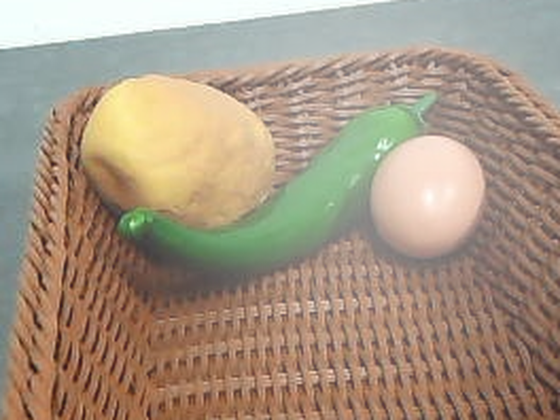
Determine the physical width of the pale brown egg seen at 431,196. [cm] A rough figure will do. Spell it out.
four centimetres

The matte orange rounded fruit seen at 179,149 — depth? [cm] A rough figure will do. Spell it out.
thirty-five centimetres

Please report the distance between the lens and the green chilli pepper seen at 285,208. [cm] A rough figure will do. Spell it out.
thirty-eight centimetres

